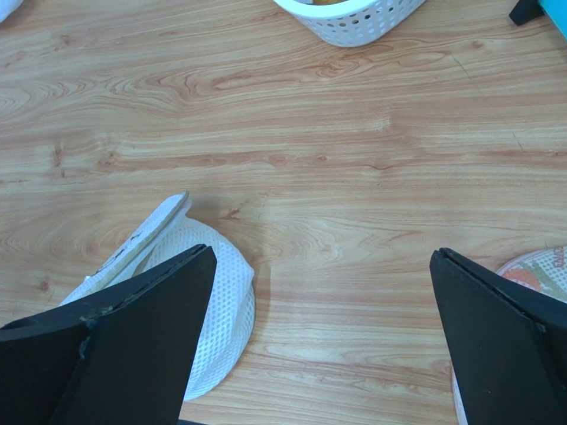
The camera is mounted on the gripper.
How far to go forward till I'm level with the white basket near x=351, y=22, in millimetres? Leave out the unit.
265
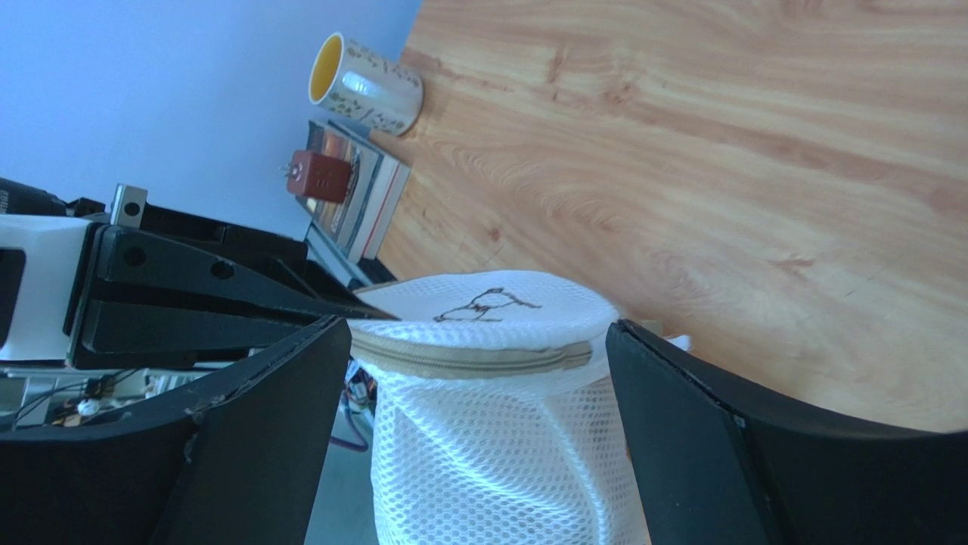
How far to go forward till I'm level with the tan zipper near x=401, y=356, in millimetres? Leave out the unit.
15
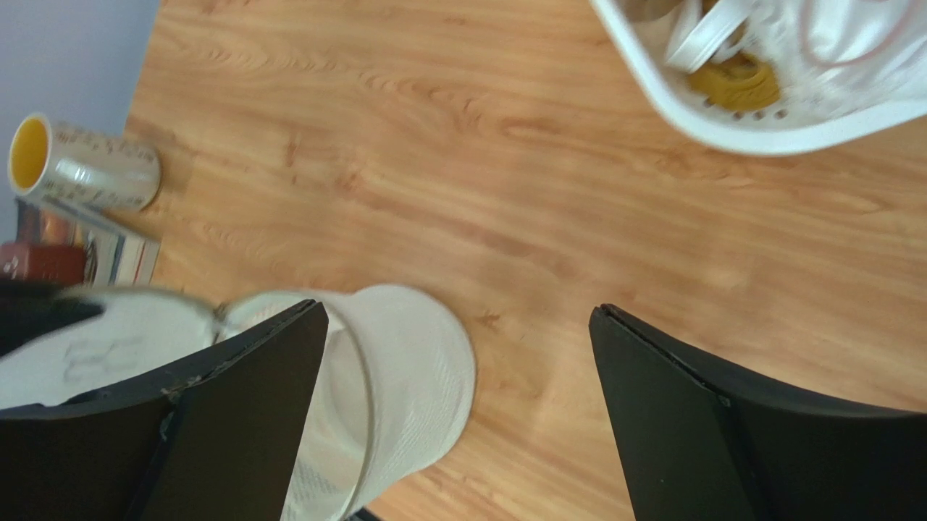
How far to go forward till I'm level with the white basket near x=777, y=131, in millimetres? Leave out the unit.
114
